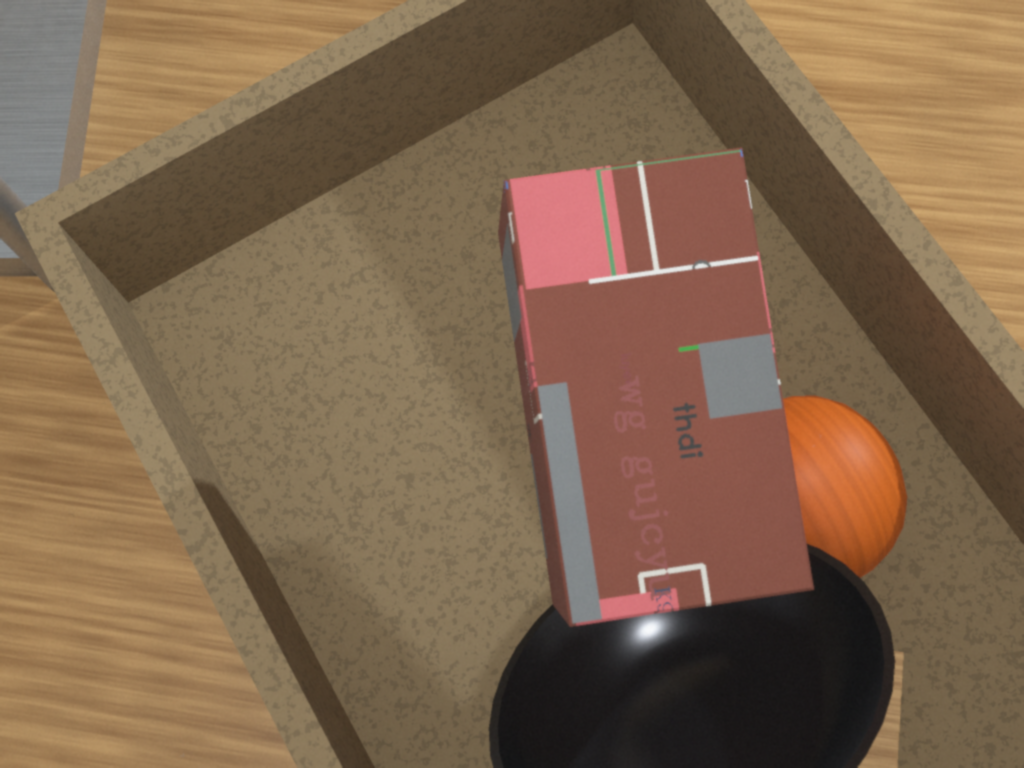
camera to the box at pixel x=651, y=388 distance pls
Its depth is about 36.5 cm.

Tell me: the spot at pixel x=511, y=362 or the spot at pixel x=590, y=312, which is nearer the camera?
The spot at pixel x=590, y=312 is nearer the lens.

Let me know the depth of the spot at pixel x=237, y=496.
51.0 cm, roughly.

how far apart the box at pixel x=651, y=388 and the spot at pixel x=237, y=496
It's about 20.6 cm.

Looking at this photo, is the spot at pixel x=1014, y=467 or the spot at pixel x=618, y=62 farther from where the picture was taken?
The spot at pixel x=618, y=62 is more distant.

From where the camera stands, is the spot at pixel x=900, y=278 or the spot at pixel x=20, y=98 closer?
The spot at pixel x=900, y=278 is the nearer one.

